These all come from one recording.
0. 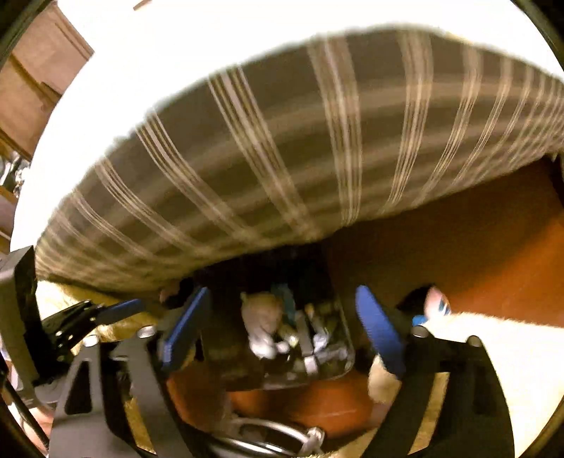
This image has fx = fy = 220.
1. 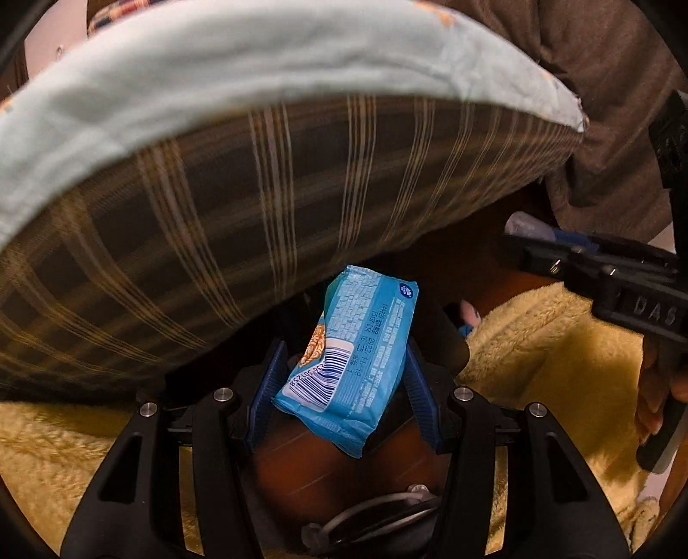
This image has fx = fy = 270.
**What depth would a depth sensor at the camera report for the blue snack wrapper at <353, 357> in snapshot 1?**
0.103 m.

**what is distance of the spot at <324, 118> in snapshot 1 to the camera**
0.088 m.

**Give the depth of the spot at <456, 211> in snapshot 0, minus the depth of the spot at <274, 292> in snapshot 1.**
0.218 m.

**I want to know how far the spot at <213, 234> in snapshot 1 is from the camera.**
0.098 m.

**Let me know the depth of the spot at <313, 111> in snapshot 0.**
0.078 m.

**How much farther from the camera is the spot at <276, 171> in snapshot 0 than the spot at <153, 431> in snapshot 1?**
0.056 m.

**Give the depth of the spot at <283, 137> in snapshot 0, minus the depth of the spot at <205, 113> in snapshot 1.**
0.024 m.

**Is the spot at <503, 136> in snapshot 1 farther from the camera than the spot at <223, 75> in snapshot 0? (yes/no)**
Yes.

